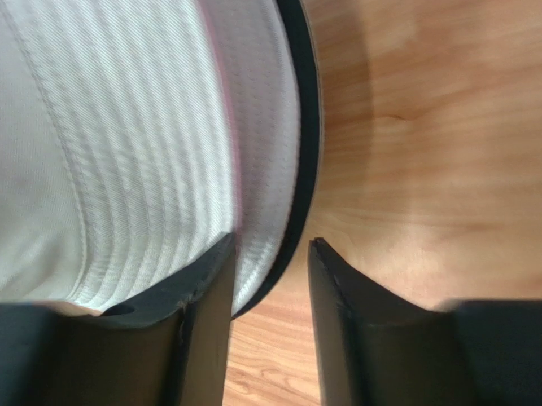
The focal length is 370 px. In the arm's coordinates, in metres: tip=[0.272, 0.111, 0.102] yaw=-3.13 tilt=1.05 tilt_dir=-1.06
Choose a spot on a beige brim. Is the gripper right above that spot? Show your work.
Beige brim: at (129, 152)
Going straight down, the gripper lands at: (272, 243)
Error right in the image ≈ -0.031 m
Error up in the image ≈ 0.036 m
Image right, in the arm's axes = (cos(yaw), sin(yaw)) = (cos(-3.13), sin(-3.13)) = (-1.000, -0.012)
Image up, in the arm's axes = (-sin(yaw), cos(yaw)) = (0.012, -1.000)
Move = error right · image right + error up · image up = -0.031 · (-1.000, -0.012) + 0.036 · (0.012, -1.000) = (0.031, -0.036) m
Goal = tip + move = (0.272, 0.111) + (0.031, -0.036) = (0.303, 0.075) m
Distance to move = √(0.031² + (-0.036)²) = 0.048 m
Lined up (within 0.02 m)? 0.048 ≥ 0.02, so no
